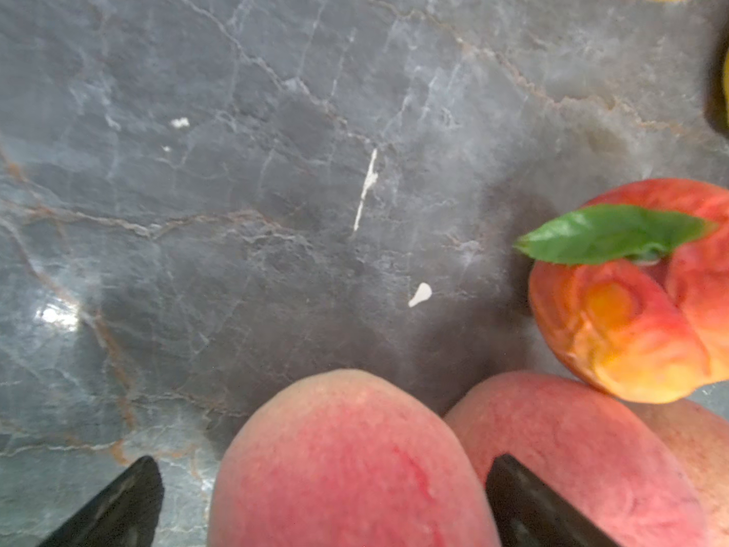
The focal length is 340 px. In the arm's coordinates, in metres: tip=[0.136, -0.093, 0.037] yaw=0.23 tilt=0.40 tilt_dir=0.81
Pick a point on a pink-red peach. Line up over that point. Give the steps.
Pink-red peach: pixel (348, 490)
Spot straight below the gripper: (292, 399)
Offset right in the picture ≈ -0.002 m
Offset up in the picture ≈ 0.014 m (as if seen from straight overhead; perspective puts the point's pixel below the landing spot)
Picture right, in the arm's axes = (cos(yaw), sin(yaw)) = (cos(0.23), sin(0.23)) = (0.974, 0.228)
Picture up, in the arm's axes = (-sin(yaw), cos(yaw)) = (-0.228, 0.974)
Move = offset right * picture right + offset up * picture up = -0.002 * (0.974, 0.228) + 0.014 * (-0.228, 0.974) = (-0.005, 0.013) m
New position = tip + move = (0.136, -0.093) + (-0.005, 0.013) = (0.131, -0.080) m
Distance to move = sqrt((-0.005)^2 + 0.013^2) = 0.014 m
Already lined up (within 0.02 m)? 0.014 < 0.02, so yes
